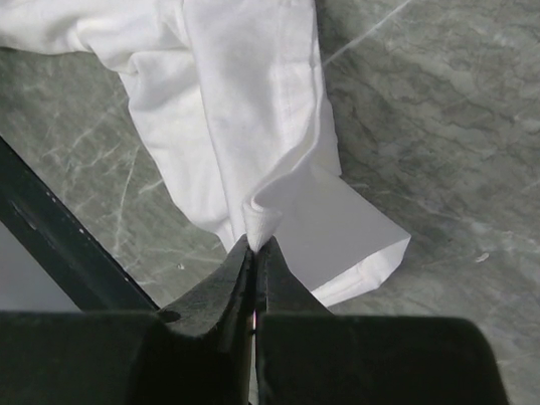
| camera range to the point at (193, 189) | 305 mm |
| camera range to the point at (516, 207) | 224 mm |
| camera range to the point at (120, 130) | 367 mm |
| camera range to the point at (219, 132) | 239 mm |
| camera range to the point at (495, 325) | 253 mm |
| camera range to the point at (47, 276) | 524 mm |
